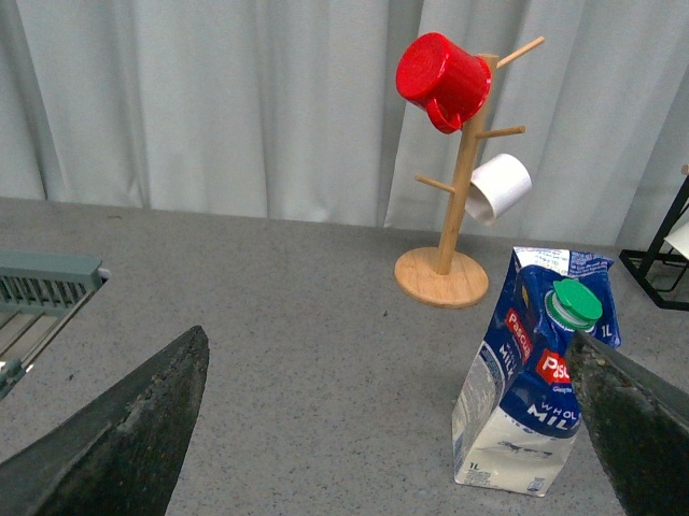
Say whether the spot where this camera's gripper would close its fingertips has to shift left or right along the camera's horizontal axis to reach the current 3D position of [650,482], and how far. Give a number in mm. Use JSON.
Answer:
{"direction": "right", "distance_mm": 45}

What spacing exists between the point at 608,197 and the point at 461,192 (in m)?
0.32

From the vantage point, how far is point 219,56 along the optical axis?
1.935ft

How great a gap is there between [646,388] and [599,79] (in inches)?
25.28

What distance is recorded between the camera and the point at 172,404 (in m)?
0.08

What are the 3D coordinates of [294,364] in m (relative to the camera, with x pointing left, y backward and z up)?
(0.053, -0.460, -0.108)

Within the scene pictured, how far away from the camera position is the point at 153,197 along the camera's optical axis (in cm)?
72.3

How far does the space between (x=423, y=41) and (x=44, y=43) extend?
0.53 meters

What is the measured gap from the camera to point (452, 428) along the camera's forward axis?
0.40 m

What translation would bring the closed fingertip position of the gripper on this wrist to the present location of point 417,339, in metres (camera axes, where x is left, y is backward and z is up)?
(-0.076, -0.401, -0.069)

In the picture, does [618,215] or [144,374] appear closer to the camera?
[144,374]

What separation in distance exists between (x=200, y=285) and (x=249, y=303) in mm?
78

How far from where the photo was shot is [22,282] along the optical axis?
1.907ft

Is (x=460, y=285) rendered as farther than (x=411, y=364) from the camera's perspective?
Yes

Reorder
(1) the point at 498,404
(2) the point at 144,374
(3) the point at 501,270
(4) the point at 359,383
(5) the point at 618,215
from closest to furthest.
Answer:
(2) the point at 144,374 → (1) the point at 498,404 → (4) the point at 359,383 → (3) the point at 501,270 → (5) the point at 618,215

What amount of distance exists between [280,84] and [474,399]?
49.3 cm

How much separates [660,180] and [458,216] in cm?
38.0

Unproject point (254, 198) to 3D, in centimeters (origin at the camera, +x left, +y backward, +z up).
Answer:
(14.6, -70.8, 10.9)

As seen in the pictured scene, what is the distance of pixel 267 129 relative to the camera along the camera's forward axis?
0.66 meters

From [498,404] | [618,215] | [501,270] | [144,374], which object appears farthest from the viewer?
[618,215]

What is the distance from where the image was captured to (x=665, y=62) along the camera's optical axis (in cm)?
56.1

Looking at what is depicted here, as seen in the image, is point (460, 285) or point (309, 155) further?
point (309, 155)

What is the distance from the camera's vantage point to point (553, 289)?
0.881 feet

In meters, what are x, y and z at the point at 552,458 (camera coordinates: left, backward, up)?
(-0.154, -0.313, -0.143)

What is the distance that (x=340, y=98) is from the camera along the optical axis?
1.996 ft

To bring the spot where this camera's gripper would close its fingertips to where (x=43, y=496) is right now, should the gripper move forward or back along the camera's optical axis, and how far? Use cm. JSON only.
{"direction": "back", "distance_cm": 4.7}

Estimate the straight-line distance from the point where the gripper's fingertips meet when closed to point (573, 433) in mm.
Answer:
249
